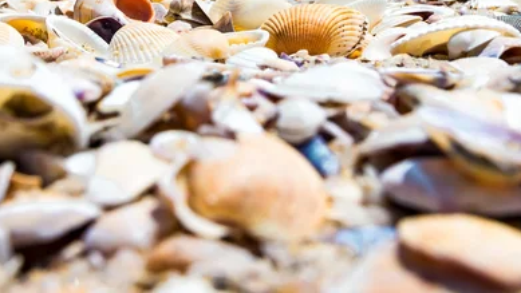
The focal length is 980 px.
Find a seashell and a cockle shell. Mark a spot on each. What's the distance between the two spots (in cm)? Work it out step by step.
Seashell: at (454, 190), depth: about 20.8 cm
Cockle shell: at (257, 187), depth: about 21.1 cm
Difference across the image: about 4.2 cm
Depth difference = 21.1 - 20.8 = 0.3 cm
Distance = sqrt(difference across the image^2 + depth difference^2) = sqrt(4.2^2 + 0.3^2) = 4.2 cm
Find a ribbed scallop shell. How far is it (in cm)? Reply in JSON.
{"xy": [316, 30], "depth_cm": 38.6}
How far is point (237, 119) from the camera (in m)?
0.239
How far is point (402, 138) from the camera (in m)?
0.221
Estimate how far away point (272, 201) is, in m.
0.210
